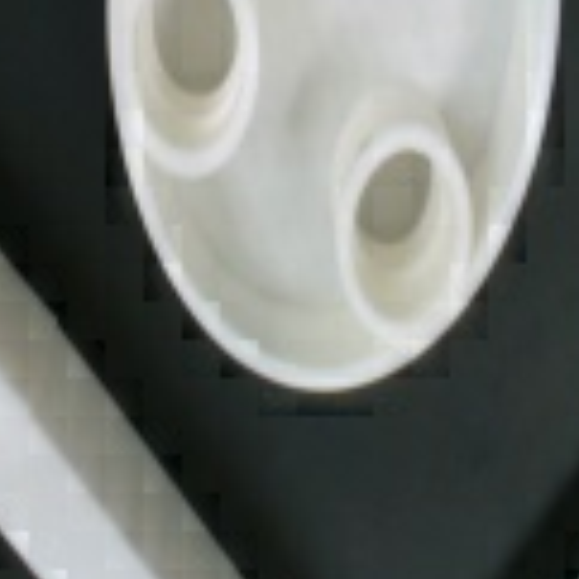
Q1. camera to the seat at (322, 40) distance pls
Measure in cm. Roughly is fine. Don't use digits.
A1. Nineteen centimetres.

Q2. camera to the slanted white rail at (11, 399) distance pls
Measure in cm. Roughly is fine. Don't use digits.
A2. Nineteen centimetres.

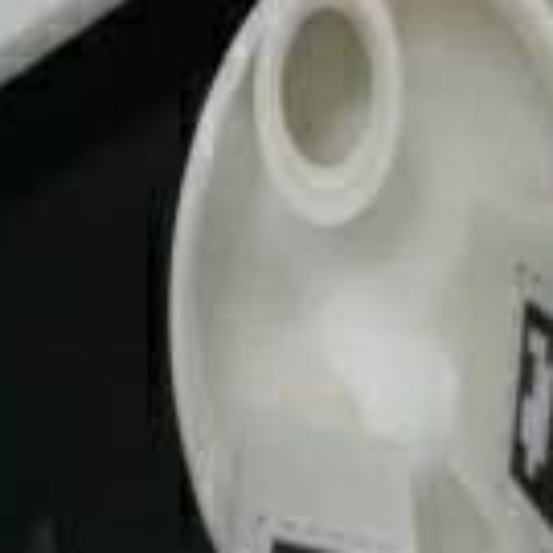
Q3. camera to the seat at (272, 288) distance pls
Measure in cm. Roughly is fine. Don't use digits.
A3. Seventeen centimetres.

Q4. camera to the spot at pixel (366, 481) distance pls
Measure in cm. Roughly is fine. Don't use digits.
A4. Fourteen centimetres.

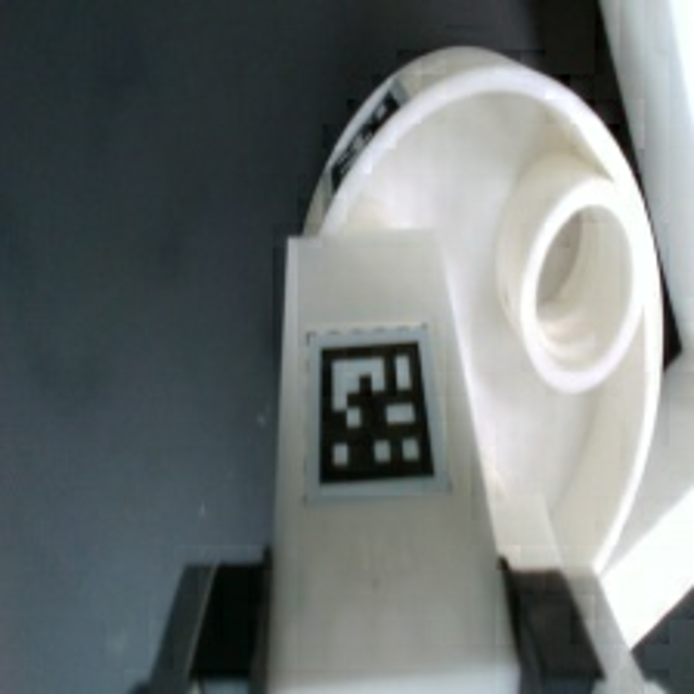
Q5. camera to the spot at pixel (584, 168) distance pls
Measure in cm. Roughly is fine. Don't use digits.
A5. Thirteen centimetres.

Q6. camera to the leg at (373, 342) distance pls
Measure in cm. Roughly is fine. Don't use digits.
A6. Nine centimetres.

